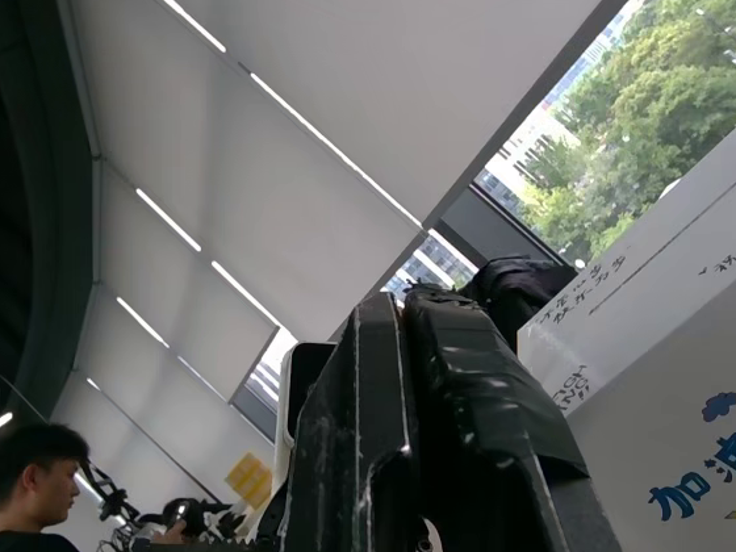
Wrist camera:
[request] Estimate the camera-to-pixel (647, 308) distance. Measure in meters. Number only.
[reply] 0.169
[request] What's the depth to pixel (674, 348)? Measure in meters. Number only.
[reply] 0.150
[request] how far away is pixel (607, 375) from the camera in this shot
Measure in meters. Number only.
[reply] 0.160
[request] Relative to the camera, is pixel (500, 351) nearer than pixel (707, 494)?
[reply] yes
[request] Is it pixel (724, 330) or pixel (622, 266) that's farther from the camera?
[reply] pixel (622, 266)
